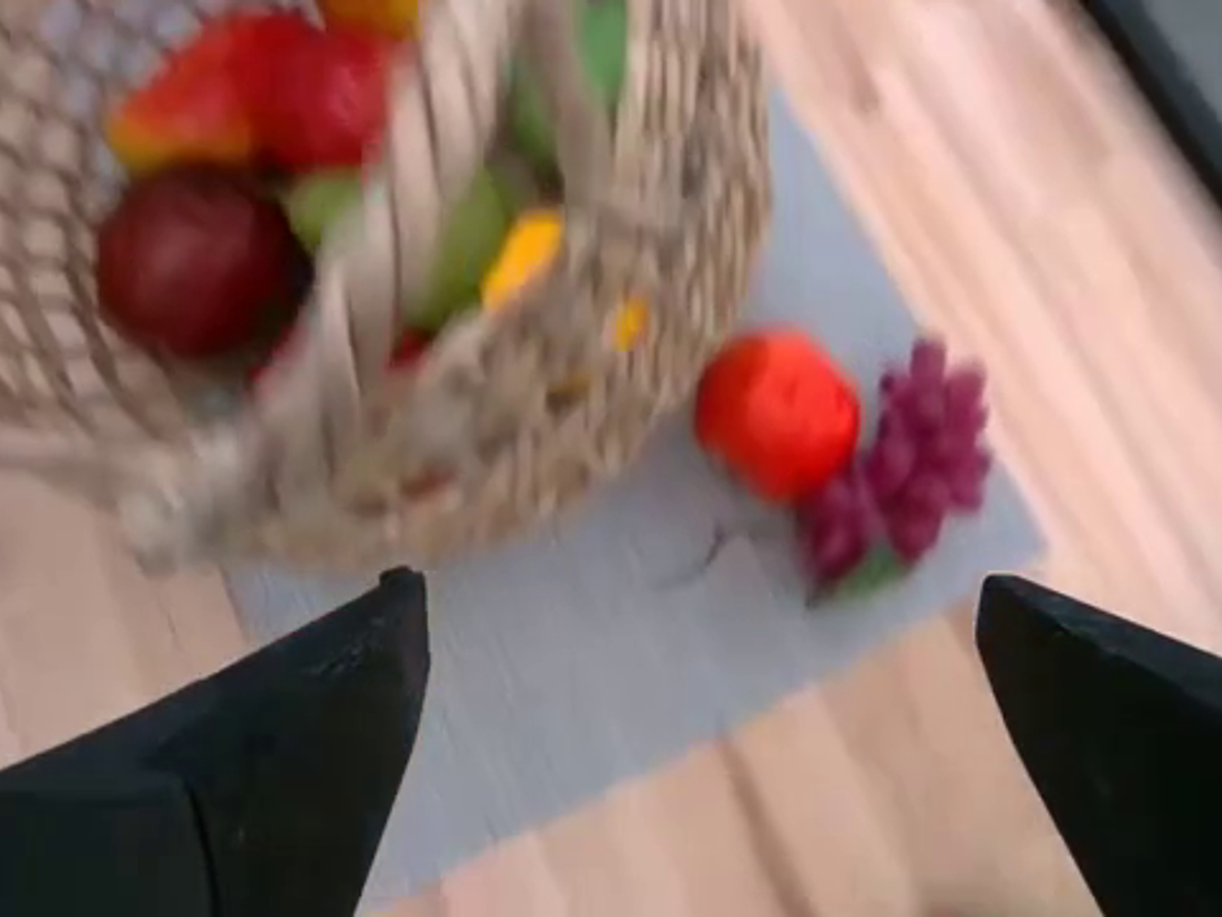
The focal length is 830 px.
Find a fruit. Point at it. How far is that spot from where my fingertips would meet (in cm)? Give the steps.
Where the fingertips would meet: at (720, 606), depth ≈ 10.9 cm
Fruit: at (202, 258), depth ≈ 32.9 cm
Ahead = object depth - fingertip depth = 32.9 - 10.9 = 22.0 cm
Right of the fingertips ≈ -18.6 cm
Down from the fingertips ≈ -10.1 cm
Distance = √(ahead² + right² + down²) = √(22.0² + (-18.6)² + (-10.1)²) = 30.5 cm
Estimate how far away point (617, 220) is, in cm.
20.3
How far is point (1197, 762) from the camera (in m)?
0.07
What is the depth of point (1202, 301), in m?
0.46
